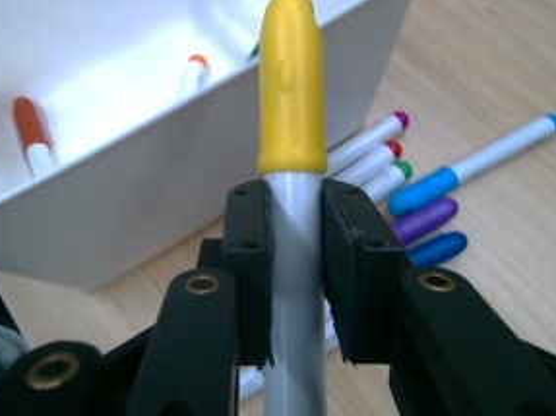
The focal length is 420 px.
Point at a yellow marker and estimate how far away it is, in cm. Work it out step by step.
Position in the image: (293, 88)
Edge pixels: (260, 81), (322, 81)
Size in the image = 322 − 260 = 62 px
Actual size ≈ 1.5 cm
Distance from the camera = focal length × actual size ÷ size in the image = 420 × 1.5 ÷ 62 = 10.2 cm
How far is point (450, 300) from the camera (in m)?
0.063
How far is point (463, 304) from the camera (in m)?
0.063
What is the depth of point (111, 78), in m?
0.323
